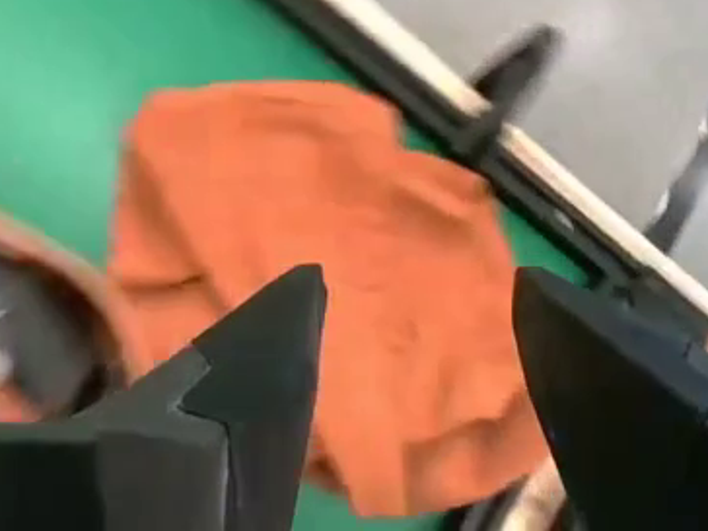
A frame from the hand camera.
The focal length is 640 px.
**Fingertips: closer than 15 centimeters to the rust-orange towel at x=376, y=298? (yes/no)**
No

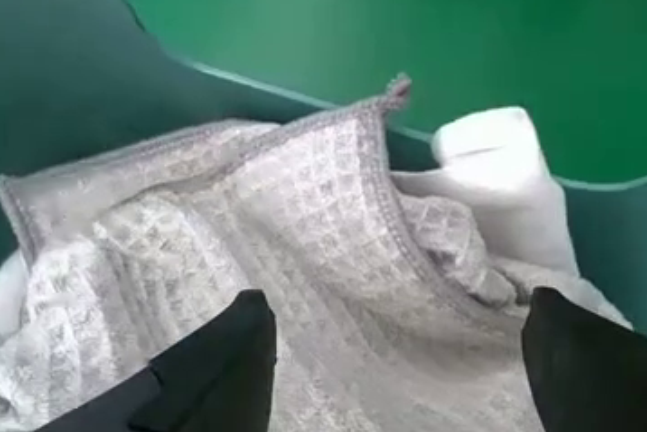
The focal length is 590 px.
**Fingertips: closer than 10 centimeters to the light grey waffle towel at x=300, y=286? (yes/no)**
Yes

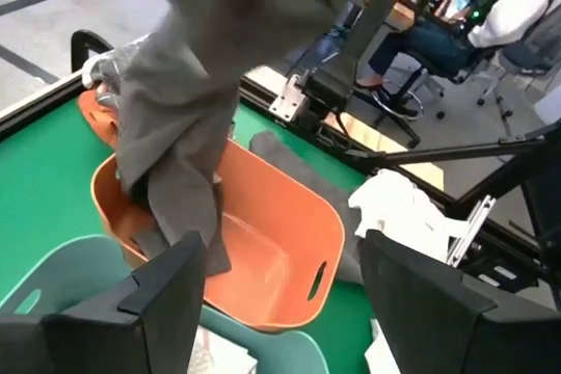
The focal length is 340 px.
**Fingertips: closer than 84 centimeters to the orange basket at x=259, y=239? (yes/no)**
Yes

